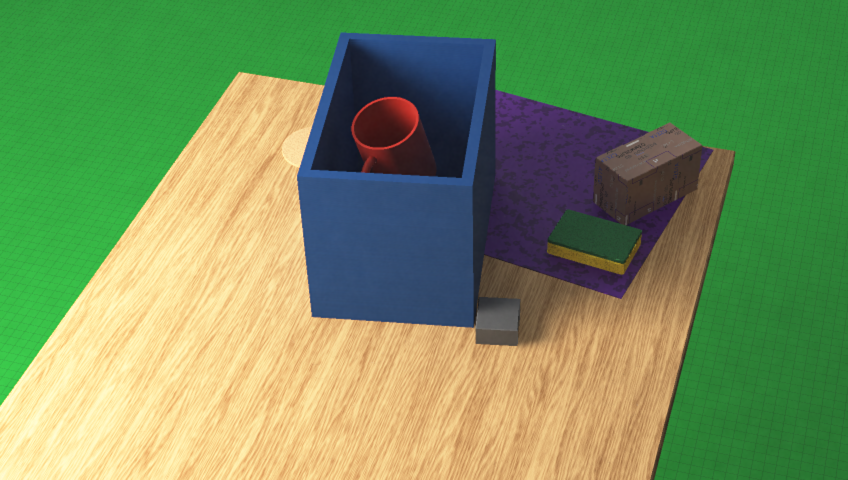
I'm checking: the surface at (613, 243) further than 1.4 meters from the camera? Answer: Yes.
How far does the sponge located at (594, 241) lie from the point of view of this shot? Measure in meters. Digits only. Answer: 1.87
Check whether the distance from the camera to the block located at (497, 321) is below 3 meters. Answer: Yes.
the mug located at (388, 130) further than 0.76 meters from cam Answer: Yes.
How far away from the viewer does the box located at (646, 173) sit? Measure in meters. Digits only. Answer: 1.90
how far away is the surface at (237, 404) from the camera in this shot
Measure in meters. Digits only. Answer: 1.71
Tell me whether the surface at (405, 299) is closer to the camera than the surface at (201, 48). Answer: Yes.
